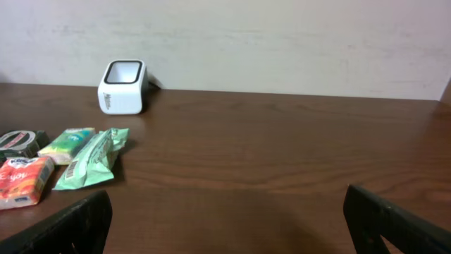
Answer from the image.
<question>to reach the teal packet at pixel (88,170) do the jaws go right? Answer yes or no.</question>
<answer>no</answer>
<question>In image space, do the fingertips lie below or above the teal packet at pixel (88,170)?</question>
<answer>below</answer>
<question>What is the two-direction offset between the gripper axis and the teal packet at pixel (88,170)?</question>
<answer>left by 17.8 centimetres, then down by 10.5 centimetres</answer>
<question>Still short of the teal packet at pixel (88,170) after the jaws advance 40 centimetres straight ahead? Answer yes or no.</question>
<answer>no</answer>
